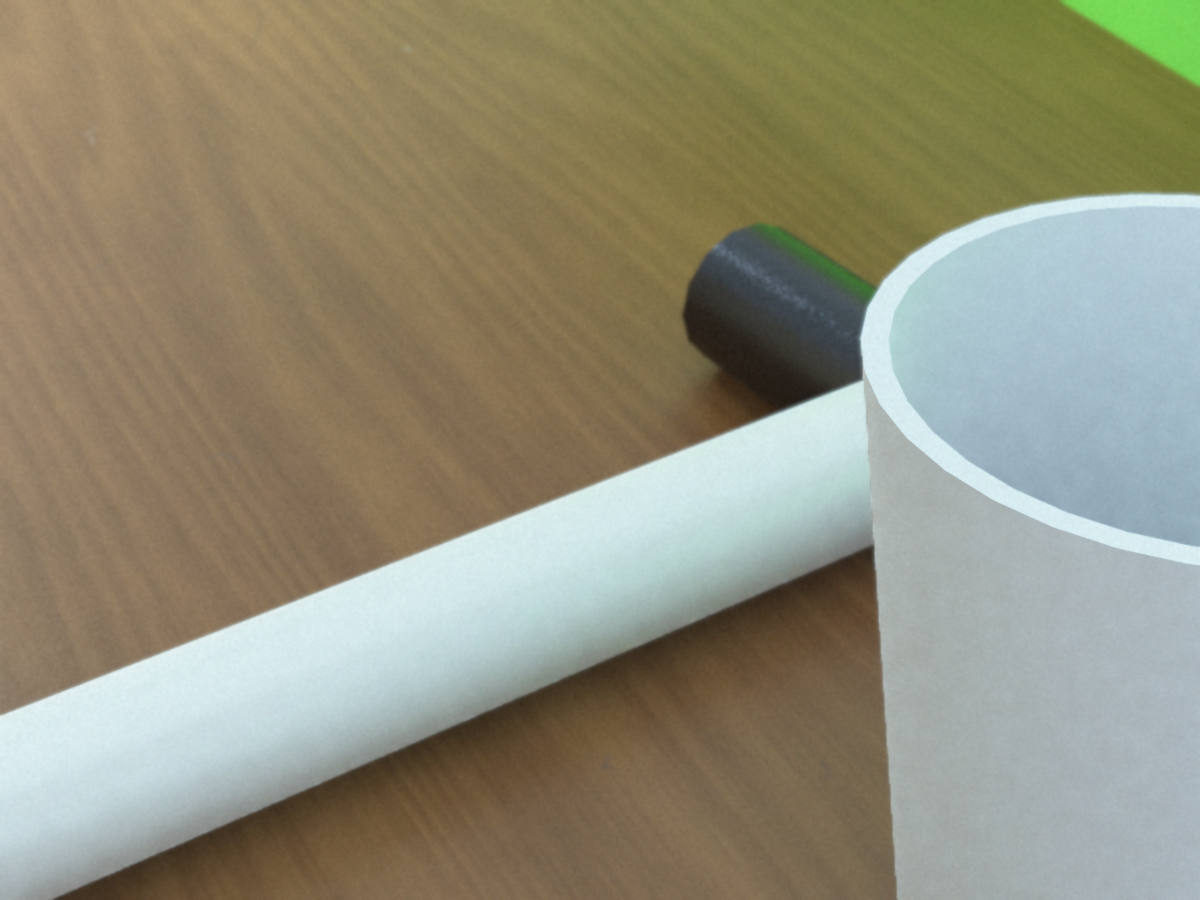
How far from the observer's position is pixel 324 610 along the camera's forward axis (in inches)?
13.44

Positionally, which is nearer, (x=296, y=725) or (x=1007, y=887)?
(x=1007, y=887)

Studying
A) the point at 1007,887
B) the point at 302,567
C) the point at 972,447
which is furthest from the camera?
the point at 302,567

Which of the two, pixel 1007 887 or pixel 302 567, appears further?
pixel 302 567

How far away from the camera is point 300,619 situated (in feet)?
1.114

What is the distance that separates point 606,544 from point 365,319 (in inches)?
4.58

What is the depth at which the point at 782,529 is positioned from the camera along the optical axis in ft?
1.221

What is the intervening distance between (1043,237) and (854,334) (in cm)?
11.6

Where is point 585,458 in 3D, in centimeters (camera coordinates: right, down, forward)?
(-0.2, 0.1, 42.0)

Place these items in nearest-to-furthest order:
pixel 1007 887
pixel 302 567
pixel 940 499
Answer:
pixel 940 499 < pixel 1007 887 < pixel 302 567

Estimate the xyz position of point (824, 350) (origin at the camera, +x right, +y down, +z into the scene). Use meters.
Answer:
(0.037, -0.016, 0.408)

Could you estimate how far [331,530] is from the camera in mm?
402

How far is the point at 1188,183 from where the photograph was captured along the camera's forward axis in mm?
507

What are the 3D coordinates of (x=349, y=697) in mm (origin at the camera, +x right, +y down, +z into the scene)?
(-34, 34, 335)

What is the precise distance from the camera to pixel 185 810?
1.066 ft

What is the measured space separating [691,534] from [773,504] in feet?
0.050

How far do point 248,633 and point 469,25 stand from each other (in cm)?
26.6

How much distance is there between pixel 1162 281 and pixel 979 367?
0.025 metres

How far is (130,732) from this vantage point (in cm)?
32.2

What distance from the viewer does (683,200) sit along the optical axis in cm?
49.9

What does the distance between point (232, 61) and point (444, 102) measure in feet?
0.174

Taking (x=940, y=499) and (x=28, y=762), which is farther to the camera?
(x=28, y=762)

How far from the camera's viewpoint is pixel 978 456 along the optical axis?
299mm
